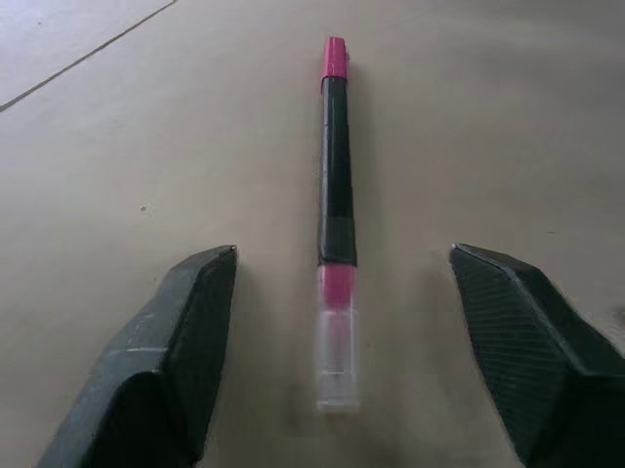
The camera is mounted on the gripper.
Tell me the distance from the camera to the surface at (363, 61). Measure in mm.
167
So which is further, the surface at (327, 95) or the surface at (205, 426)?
surface at (327, 95)
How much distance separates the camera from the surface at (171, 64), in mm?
165
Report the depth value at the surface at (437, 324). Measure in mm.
97
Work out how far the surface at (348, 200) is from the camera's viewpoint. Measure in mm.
111
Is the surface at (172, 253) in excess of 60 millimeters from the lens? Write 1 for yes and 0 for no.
1
